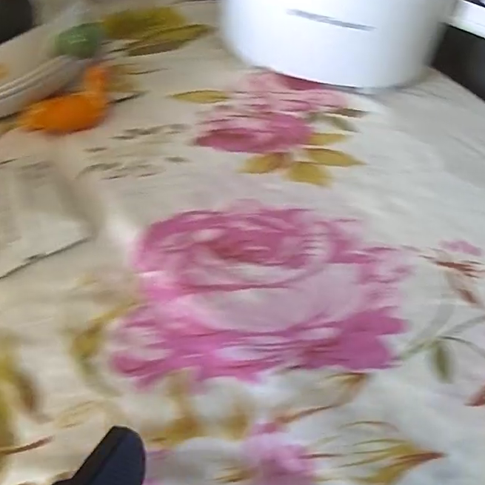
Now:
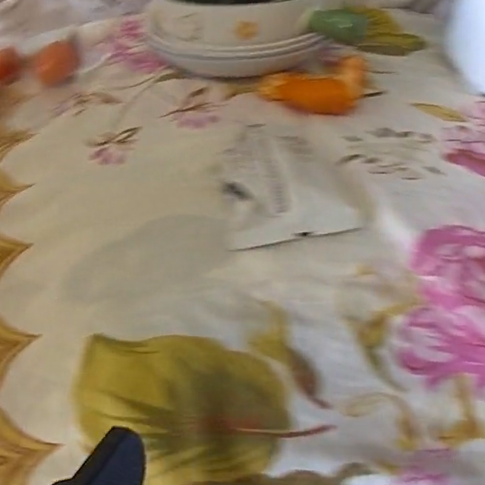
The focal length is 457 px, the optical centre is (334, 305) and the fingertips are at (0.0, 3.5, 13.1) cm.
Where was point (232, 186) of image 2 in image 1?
out of view
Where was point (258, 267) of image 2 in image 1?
out of view
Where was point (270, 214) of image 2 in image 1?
[3, 246]
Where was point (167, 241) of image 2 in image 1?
out of view
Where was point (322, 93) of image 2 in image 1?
[69, 112]
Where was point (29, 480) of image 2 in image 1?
out of view
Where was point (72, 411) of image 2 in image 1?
out of view
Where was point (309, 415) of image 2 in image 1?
[30, 431]
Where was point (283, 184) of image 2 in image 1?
[12, 215]
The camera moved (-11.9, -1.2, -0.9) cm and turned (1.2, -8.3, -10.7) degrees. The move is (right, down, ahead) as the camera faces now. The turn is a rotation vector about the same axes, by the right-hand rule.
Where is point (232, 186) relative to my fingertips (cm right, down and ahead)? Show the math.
In image 1: out of view, so can't triangulate
Estimated depth: about 25.2 cm
Right of the camera: about -5.9 cm
Down from the camera: about -6.9 cm
Offset = (right, down, depth) - fingertips = (-5.9, -6.9, 25.2) - (0.0, 3.5, 13.1) = (-5.9, -10.4, 12.1) cm
Between the fingers? no
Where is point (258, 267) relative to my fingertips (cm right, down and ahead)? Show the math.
In image 1: out of view, so can't triangulate
Estimated depth: about 24.6 cm
Right of the camera = (x - centre x) * depth / focal length = (258 - 334) * 24.6 / 457 = -4.1 cm
Down from the camera = (y - centre y) * depth / focal length = (267 - 305) * 24.6 / 457 = -2.0 cm
Offset = (right, down, depth) - fingertips = (-4.1, -2.0, 24.6) - (0.0, 3.5, 13.1) = (-4.1, -5.5, 11.5) cm
Between the fingers? no
